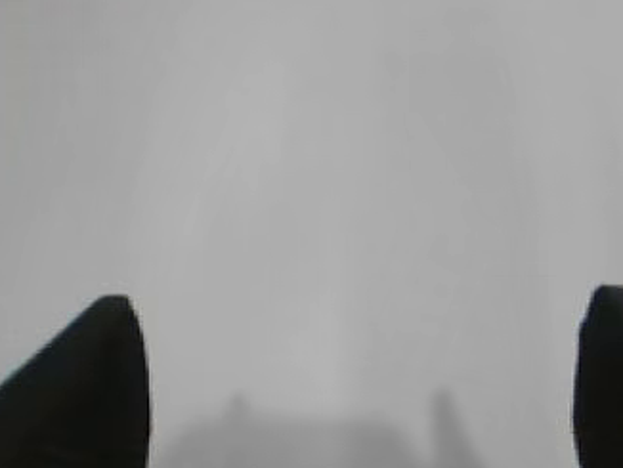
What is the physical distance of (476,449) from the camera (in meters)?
0.279

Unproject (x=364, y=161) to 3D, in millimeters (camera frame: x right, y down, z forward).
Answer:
(19, -26, 333)

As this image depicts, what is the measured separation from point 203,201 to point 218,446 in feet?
0.282

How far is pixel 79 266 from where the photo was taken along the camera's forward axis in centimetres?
31.5

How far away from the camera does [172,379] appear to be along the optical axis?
0.294 meters

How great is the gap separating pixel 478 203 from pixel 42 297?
14.7 centimetres

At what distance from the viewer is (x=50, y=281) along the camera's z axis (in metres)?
0.312

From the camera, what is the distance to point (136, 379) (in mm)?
116

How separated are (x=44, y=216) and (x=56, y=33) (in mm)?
85

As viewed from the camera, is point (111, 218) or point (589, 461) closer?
point (589, 461)

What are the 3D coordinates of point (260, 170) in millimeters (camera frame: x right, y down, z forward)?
(-18, -22, 332)

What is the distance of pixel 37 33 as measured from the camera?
37.0cm

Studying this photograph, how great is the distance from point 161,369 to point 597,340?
204 millimetres

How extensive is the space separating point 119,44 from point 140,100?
0.099 ft

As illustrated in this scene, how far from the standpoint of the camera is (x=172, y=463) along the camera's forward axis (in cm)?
28.1

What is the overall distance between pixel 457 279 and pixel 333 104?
85 mm

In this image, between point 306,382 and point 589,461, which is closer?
point 589,461

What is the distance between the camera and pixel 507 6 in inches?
14.59

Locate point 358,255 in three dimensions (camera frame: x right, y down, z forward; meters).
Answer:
(0.016, 0.007, 0.314)

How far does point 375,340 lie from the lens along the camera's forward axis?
11.72 inches
